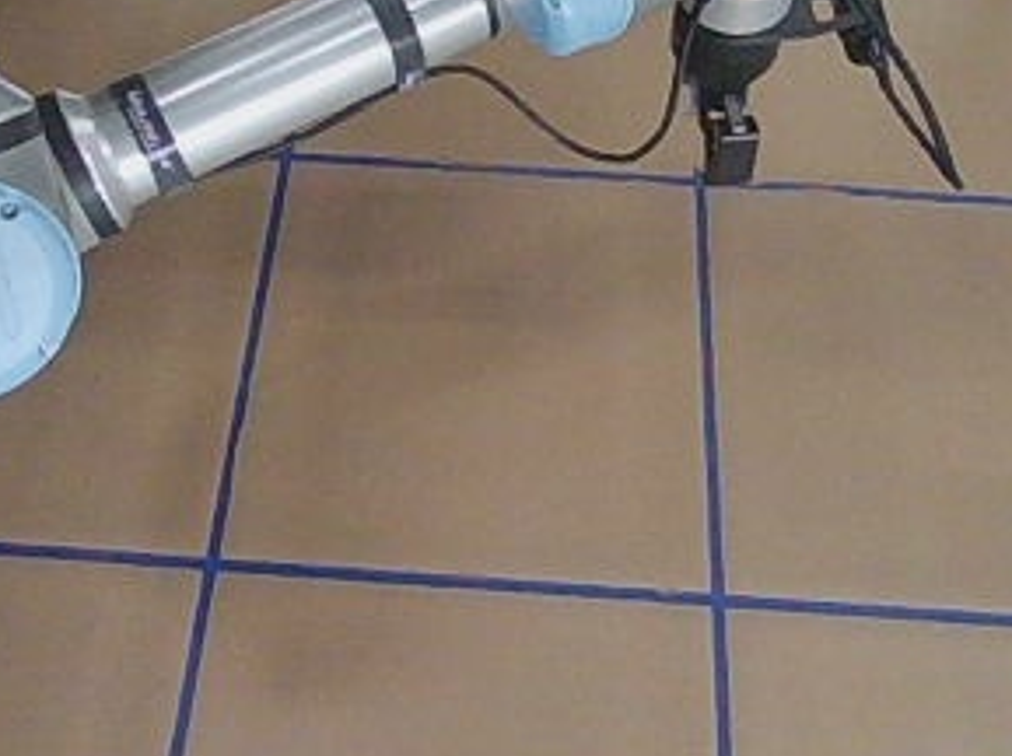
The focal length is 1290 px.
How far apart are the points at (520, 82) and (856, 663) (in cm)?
62.3
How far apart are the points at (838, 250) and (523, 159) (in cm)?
30.7
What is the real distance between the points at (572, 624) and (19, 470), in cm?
46.8
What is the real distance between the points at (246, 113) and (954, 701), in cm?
68.0
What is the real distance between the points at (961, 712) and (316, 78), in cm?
66.8
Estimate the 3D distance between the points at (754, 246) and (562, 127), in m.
0.22
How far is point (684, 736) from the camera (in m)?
0.95
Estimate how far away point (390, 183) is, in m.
1.23
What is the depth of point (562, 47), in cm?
72.7
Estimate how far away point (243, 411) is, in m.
1.10
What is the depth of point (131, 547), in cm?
103.3
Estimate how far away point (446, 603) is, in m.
1.00
